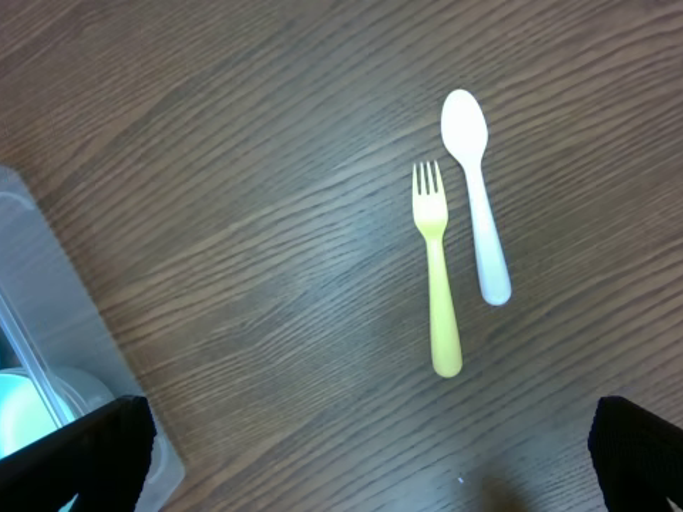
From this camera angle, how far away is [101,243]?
38.7 cm

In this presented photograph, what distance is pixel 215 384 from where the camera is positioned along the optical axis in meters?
0.376

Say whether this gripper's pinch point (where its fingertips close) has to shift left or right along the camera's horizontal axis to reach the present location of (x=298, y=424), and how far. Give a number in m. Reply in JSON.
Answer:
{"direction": "left", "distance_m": 0.038}

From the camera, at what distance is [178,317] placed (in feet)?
1.244

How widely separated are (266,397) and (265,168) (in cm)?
18.1

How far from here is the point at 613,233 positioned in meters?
0.331

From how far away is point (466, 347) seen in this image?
347 millimetres

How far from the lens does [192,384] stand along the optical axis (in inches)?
14.89

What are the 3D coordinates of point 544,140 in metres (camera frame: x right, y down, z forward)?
(0.152, -0.087, 0.337)

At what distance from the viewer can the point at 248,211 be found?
37.0 cm

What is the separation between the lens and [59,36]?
0.390 meters

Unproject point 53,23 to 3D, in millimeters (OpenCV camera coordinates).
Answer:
(-238, -193, 390)

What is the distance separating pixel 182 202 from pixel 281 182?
0.082 m

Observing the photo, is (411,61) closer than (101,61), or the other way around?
(411,61)

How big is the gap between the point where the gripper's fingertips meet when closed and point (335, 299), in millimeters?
266

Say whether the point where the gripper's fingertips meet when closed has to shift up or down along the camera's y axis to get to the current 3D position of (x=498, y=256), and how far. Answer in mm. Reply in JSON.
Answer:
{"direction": "up", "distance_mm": 34}

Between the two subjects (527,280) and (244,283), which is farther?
(244,283)

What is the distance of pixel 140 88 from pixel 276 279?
0.628 ft

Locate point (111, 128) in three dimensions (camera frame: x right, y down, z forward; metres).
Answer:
(-0.187, -0.104, 0.385)

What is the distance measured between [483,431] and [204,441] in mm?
221

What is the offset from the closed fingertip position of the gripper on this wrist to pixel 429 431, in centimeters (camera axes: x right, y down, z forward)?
(6.3, 10.1, 25.7)

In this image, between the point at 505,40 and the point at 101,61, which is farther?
the point at 101,61

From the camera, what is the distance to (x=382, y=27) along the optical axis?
35.2 centimetres

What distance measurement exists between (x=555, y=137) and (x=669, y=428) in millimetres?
306

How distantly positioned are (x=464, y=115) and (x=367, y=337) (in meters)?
0.182
